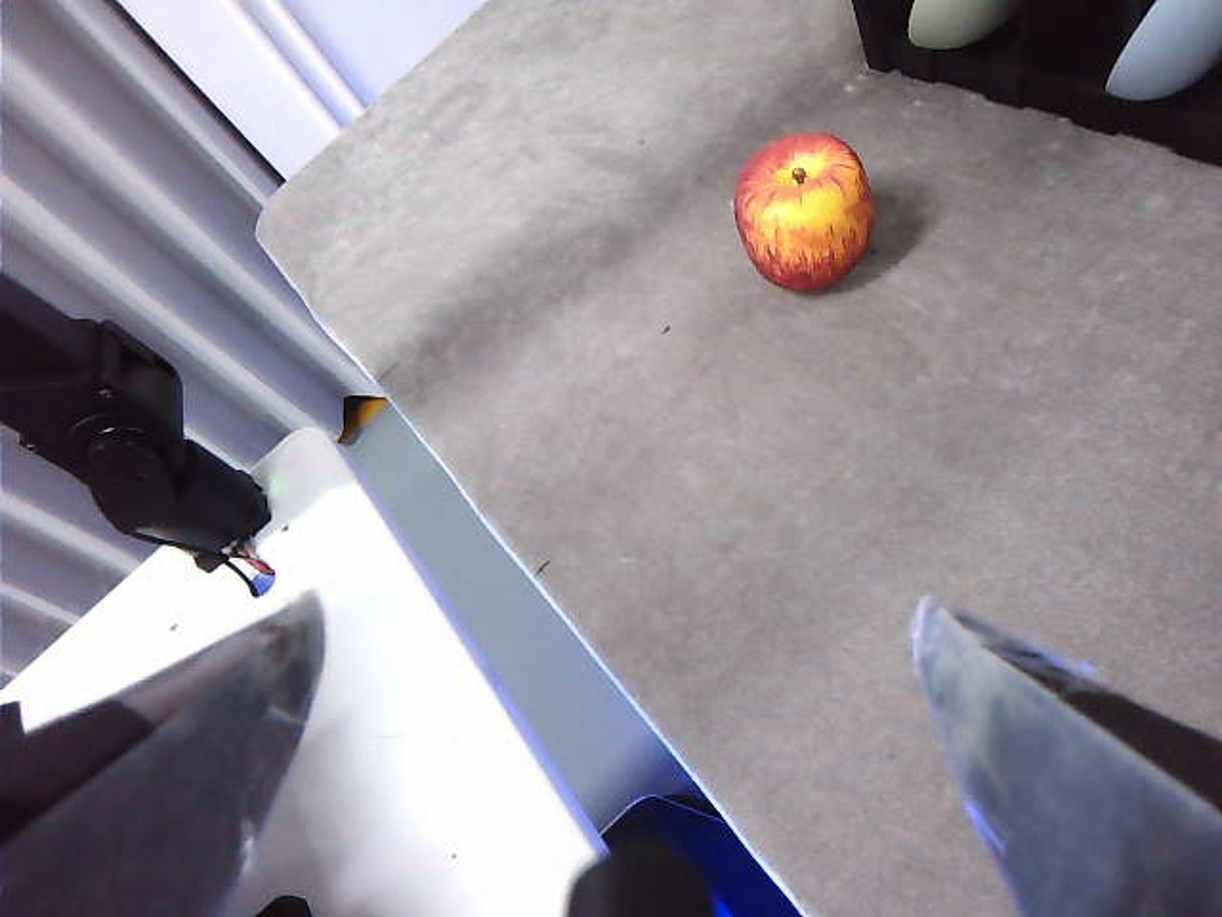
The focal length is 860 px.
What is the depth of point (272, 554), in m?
0.557
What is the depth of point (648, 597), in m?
0.417
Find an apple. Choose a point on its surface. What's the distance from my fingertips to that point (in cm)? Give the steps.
Where the fingertips would meet: at (625, 622), depth: about 13.4 cm
Apple: at (804, 205), depth: about 42.2 cm
Ahead = object depth - fingertip depth = 42.2 - 13.4 = 28.8 cm
Right of the fingertips: about 8.8 cm
Down from the fingertips: about -14.9 cm
Total distance = sqrt(ahead^2 + right^2 + down^2) = sqrt(28.8^2 + 8.8^2 + (-14.9)^2) = 33.6 cm
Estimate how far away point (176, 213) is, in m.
1.295
